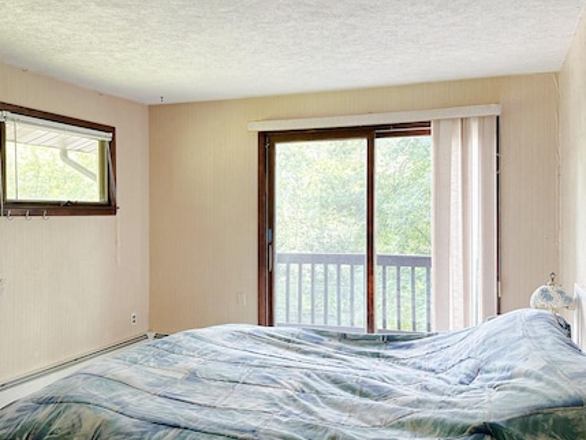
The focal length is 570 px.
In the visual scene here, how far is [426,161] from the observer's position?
474 cm

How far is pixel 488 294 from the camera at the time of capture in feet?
14.8

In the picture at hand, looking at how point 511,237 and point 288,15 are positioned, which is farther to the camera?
point 511,237

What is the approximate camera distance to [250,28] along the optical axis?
3.15 m

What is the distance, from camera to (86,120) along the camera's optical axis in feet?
15.0

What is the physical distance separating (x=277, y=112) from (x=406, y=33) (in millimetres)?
1907

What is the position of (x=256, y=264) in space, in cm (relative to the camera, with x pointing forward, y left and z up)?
(513, 34, -40)

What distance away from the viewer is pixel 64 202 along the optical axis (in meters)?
4.35

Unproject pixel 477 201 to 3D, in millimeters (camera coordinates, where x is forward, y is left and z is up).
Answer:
(4525, -1409, 143)

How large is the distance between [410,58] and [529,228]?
1.63 metres

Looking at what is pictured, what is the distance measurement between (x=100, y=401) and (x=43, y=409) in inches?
7.8

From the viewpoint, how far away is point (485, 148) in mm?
4509

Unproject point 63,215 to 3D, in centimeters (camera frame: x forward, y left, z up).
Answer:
(431, 181, 4)

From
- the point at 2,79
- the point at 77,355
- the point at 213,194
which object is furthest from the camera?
the point at 213,194

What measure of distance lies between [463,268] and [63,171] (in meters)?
3.26

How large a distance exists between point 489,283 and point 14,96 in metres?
3.78

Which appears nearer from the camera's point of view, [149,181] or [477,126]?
[477,126]

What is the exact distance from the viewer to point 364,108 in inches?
190

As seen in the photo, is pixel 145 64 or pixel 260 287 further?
pixel 260 287

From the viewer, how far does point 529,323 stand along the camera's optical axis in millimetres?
2486

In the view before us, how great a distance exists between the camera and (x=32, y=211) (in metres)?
3.99

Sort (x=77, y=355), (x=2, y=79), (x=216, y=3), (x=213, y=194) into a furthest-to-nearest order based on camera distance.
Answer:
(x=213, y=194), (x=77, y=355), (x=2, y=79), (x=216, y=3)

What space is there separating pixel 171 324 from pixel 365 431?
3.91 meters
